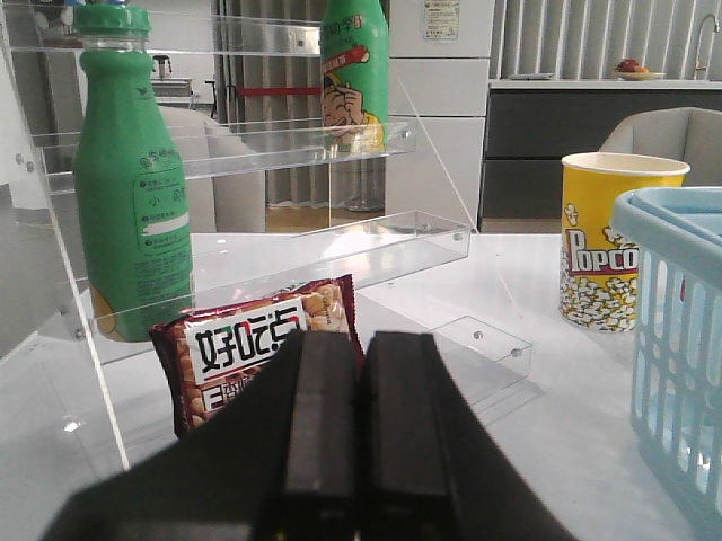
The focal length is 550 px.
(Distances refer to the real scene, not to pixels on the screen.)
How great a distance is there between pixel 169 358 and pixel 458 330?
35.4 centimetres

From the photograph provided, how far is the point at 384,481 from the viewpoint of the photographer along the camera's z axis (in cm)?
6.8

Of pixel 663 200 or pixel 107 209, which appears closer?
pixel 107 209

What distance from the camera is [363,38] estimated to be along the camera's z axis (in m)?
0.494

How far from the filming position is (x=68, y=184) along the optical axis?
36.1 centimetres

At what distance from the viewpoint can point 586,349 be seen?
0.561 metres

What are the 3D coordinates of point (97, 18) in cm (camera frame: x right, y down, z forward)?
(-14.5, -12.5, 30.7)

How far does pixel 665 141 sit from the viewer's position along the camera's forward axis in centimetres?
167.2

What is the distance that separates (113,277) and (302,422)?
302 millimetres

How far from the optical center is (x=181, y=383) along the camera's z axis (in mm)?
325

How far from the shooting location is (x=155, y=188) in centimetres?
33.5

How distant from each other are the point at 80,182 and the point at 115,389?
0.772ft

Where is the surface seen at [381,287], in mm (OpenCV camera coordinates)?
(26, 55, 721)

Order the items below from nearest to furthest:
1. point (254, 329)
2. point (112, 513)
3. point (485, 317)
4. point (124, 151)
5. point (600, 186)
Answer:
point (112, 513), point (124, 151), point (254, 329), point (600, 186), point (485, 317)

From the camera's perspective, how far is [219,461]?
6.7cm

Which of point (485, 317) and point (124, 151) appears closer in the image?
point (124, 151)

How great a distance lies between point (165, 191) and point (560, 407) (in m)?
0.358

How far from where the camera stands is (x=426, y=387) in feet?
0.293

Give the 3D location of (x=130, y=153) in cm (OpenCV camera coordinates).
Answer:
(-13.6, -5.4, 32.7)

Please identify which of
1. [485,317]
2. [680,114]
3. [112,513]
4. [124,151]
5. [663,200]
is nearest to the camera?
[112,513]

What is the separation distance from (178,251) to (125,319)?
0.052 m

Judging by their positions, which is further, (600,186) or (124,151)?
(600,186)
